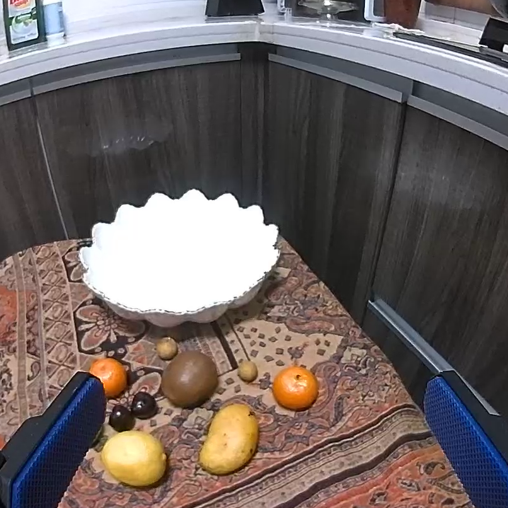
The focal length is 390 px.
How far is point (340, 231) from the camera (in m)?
0.646
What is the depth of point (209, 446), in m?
0.338
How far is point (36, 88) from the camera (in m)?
0.535
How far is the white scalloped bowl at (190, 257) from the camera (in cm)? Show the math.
True size ≈ 27.3 cm
Edge pixels: (85, 271), (275, 245)
Size in the image = sqrt((275 - 85)^2 + (271 - 245)^2) = 192 px
Distance = focal length * true size / size in the image = 390 * 27.3 / 192 = 55.5 cm
